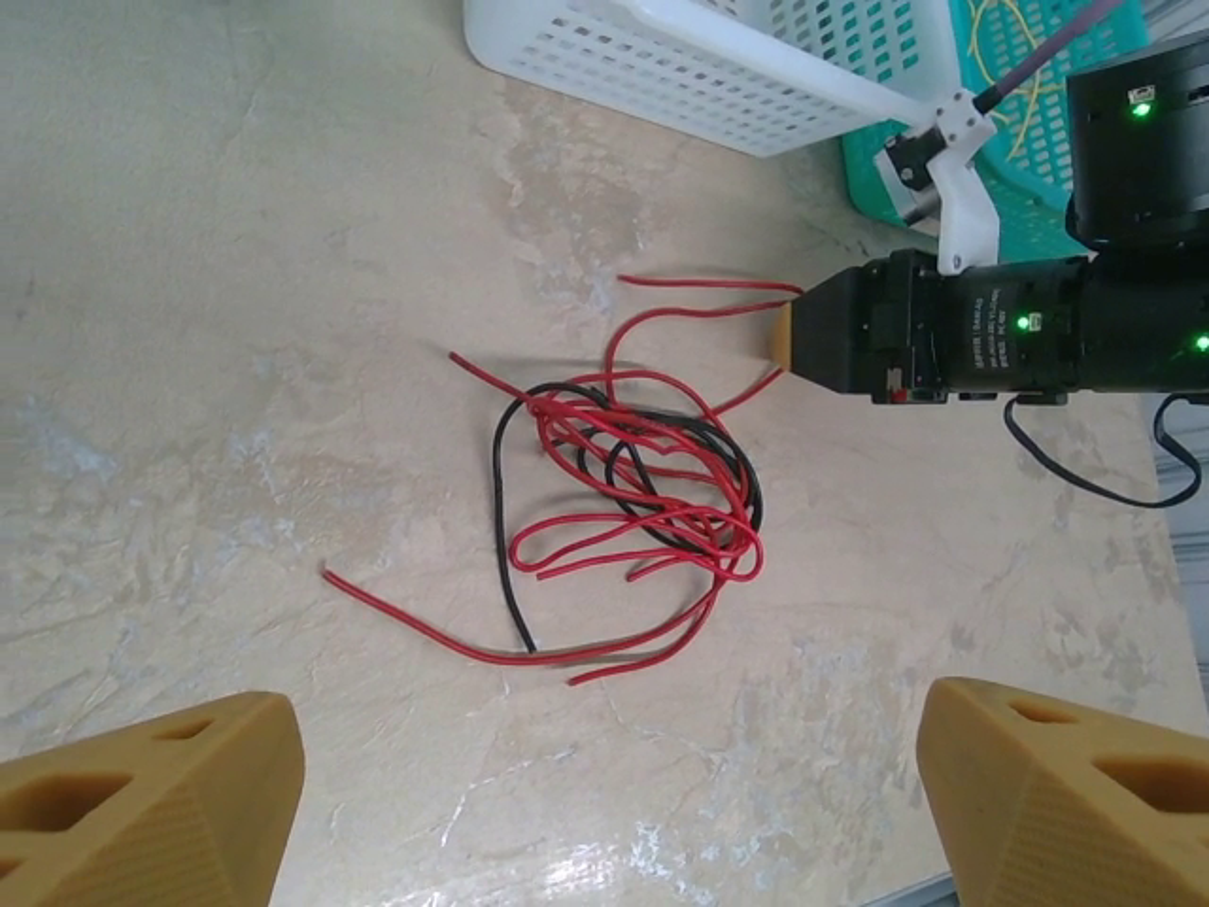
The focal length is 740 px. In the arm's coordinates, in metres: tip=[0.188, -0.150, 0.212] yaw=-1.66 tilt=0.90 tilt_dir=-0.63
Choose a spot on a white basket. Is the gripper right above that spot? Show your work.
White basket: pixel (834, 85)
Spot straight below the gripper: (292, 679)
Offset right in the image ≈ 0.172 m
Offset up in the image ≈ 0.247 m
Image right, in the arm's axes = (cos(yaw), sin(yaw)) = (cos(-1.66), sin(-1.66)) = (-0.089, -0.996)
Image up, in the arm's axes = (-sin(yaw), cos(yaw)) = (0.996, -0.089)
Move = offset right × image right + offset up × image up = 0.172 × (-0.089, -0.996) + 0.247 × (0.996, -0.089) = (0.231, -0.193) m
Target = tip + move = (0.188, -0.150) + (0.231, -0.193) = (0.419, -0.343) m
Length of the move = √(0.231² + (-0.193)²) = 0.301 m
Lined up (within 0.02 m)? 0.301 ≥ 0.02, so no
